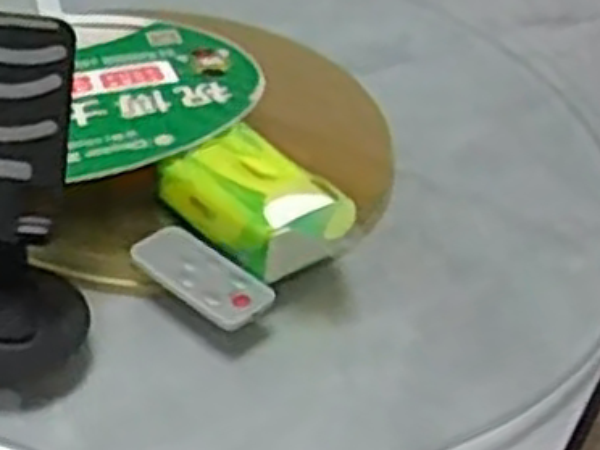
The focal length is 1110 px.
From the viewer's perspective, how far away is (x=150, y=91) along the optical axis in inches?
30.77

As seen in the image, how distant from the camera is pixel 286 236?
0.638 m

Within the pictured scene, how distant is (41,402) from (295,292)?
0.175 m

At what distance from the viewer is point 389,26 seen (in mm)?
981

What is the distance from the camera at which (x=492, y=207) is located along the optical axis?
2.619 feet

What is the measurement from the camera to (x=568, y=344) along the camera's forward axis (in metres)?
0.678

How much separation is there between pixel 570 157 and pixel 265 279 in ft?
1.070

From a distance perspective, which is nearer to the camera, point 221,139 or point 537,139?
point 221,139

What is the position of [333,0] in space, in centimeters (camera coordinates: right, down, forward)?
(3.0, -20.2, 100.5)

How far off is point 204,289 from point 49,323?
3.61 inches

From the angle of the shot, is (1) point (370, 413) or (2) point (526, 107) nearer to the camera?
(1) point (370, 413)

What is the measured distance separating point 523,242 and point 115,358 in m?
0.303

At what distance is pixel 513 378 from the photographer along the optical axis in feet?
2.145

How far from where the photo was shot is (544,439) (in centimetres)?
62.7

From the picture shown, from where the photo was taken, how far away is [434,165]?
817mm

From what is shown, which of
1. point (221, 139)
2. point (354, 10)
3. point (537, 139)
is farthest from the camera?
point (354, 10)

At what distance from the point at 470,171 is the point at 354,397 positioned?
257mm

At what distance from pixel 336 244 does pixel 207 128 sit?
5.26 inches

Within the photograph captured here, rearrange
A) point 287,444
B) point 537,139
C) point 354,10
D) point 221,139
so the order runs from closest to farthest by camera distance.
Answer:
point 287,444, point 221,139, point 537,139, point 354,10

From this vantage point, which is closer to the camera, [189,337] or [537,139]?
[189,337]

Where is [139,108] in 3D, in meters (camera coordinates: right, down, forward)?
(-0.110, -0.080, 0.754)

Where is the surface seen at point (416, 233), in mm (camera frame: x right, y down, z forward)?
(79, 5, 763)

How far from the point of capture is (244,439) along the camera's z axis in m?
0.594
